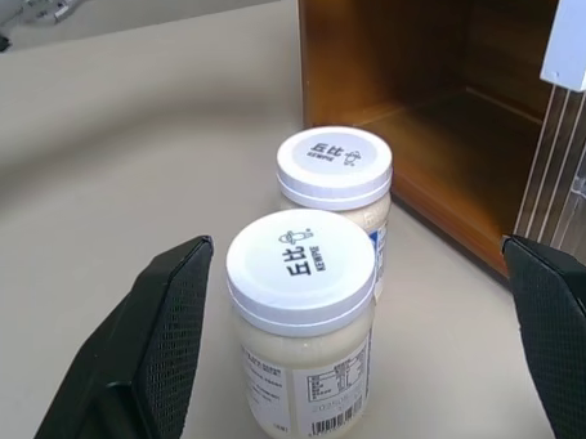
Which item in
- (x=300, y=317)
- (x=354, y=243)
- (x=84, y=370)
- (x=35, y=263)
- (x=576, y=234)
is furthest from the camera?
(x=35, y=263)

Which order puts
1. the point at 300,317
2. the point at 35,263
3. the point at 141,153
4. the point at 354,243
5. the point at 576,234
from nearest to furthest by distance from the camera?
the point at 300,317 < the point at 354,243 < the point at 576,234 < the point at 35,263 < the point at 141,153

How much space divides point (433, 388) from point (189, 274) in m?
0.19

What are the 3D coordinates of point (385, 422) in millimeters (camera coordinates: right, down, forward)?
(43, 95, 234)

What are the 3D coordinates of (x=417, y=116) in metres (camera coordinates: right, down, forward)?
(0.107, -0.089, 0.432)

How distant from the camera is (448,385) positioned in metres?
0.25

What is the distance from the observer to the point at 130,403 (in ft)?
0.23

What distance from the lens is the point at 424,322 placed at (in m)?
0.28

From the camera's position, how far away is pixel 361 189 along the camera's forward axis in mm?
236

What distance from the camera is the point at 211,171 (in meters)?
0.41

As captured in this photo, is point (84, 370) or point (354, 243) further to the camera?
point (354, 243)

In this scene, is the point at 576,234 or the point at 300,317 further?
the point at 576,234

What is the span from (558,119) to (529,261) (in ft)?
0.53

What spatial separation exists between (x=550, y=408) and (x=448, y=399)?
169 millimetres

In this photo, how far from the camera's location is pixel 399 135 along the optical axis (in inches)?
15.91

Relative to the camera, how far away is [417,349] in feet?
0.87

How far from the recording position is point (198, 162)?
0.42 meters

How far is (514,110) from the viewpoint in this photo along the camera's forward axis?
43.0cm

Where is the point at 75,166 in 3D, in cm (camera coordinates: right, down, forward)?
(-17.8, -4.3, 42.3)

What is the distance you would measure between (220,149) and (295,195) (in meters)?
0.20

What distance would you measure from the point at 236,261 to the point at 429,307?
0.14 meters

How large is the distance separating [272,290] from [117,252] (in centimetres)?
19.1

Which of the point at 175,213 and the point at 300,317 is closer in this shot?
the point at 300,317
